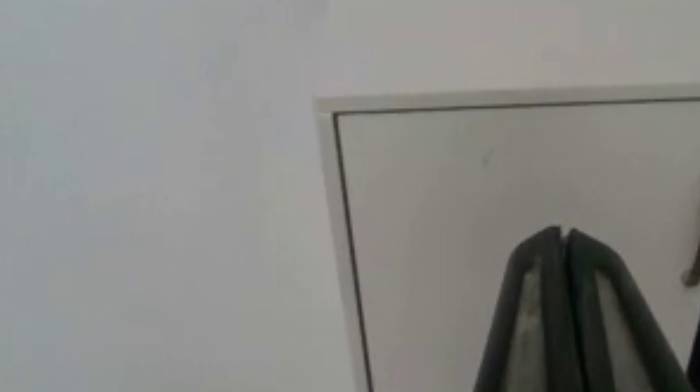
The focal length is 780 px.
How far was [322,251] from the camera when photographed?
0.830 m

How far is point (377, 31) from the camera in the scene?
1.607ft

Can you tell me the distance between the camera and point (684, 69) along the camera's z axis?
0.422 meters

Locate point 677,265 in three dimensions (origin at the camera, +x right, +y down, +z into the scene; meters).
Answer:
(0.216, 0.045, 0.484)

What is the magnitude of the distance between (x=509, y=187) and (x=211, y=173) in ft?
1.326

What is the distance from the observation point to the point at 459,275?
48.3 centimetres

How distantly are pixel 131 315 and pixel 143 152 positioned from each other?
20.8cm

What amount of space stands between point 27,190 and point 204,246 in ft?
0.545

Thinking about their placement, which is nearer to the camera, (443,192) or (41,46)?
(443,192)

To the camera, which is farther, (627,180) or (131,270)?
(131,270)

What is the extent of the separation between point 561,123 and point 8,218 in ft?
1.968

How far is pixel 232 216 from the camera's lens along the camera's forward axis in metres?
0.814

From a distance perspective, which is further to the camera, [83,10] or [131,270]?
[131,270]

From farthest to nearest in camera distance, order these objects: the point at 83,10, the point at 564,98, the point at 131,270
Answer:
the point at 131,270 → the point at 83,10 → the point at 564,98

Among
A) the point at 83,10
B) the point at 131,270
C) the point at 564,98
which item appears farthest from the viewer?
the point at 131,270

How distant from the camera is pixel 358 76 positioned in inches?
17.10

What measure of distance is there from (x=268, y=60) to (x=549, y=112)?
1.167 ft

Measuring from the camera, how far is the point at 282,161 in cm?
77.7

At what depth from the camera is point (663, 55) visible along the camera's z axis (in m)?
0.437

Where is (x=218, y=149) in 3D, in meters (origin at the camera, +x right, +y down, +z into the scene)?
(-0.118, -0.041, 0.774)

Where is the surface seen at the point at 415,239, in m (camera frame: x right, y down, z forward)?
(0.040, 0.026, 0.467)

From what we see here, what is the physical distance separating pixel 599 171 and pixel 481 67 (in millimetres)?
92

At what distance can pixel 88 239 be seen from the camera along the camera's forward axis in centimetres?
83.7
